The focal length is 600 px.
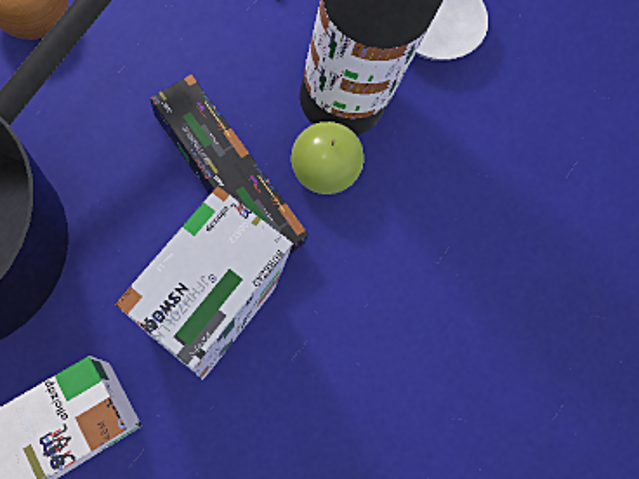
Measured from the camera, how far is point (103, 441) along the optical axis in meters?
0.416

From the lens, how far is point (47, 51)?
17.34 inches

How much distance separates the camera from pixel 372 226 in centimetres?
57.6

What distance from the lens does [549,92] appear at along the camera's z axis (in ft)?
2.116

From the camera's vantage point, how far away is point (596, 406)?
1.846 ft

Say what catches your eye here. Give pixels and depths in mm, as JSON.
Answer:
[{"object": "box", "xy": [221, 155], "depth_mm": 533}]

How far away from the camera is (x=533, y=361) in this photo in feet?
1.854

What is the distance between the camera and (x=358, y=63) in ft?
1.546

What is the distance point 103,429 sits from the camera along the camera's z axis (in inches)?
16.44
